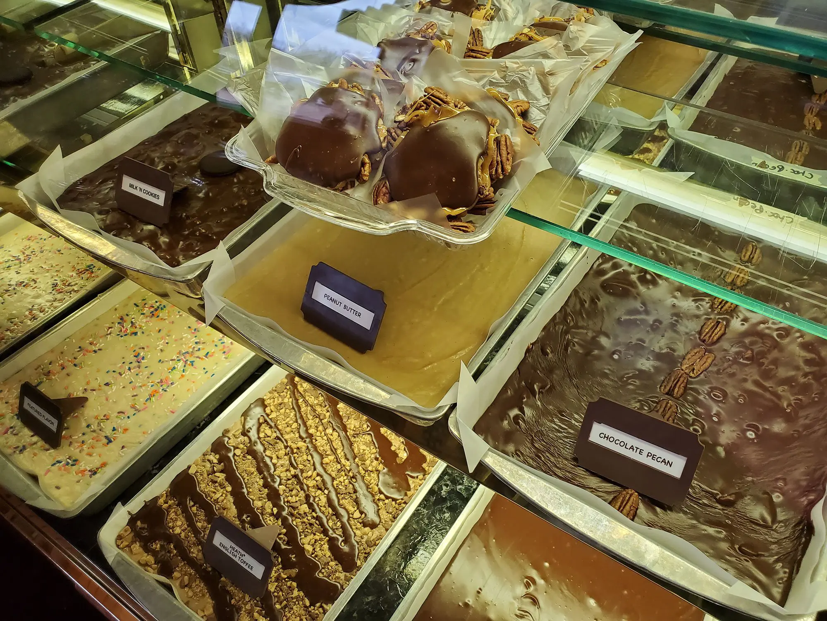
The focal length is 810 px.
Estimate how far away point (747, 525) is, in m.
0.571
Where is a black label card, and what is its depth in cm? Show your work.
Position in the image: (637, 450)
Opposite edges: (583, 425), (694, 475)
Size in the image = sqrt((694 - 583)^2 + (475 - 425)^2) = 122 px
True size ≈ 8.5 cm
Distance = focal length * true size / size in the image = 810 * 8.5 / 122 = 56.4 cm
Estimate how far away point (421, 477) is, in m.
0.790
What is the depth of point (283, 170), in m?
0.652
